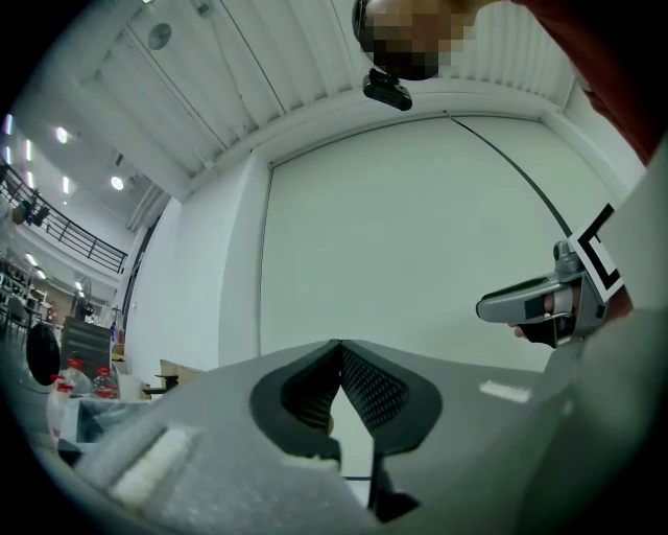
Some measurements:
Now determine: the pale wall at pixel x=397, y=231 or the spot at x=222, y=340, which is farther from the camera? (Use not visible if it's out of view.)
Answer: The pale wall at pixel x=397, y=231
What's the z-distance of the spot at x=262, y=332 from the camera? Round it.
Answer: Roughly 0.65 m
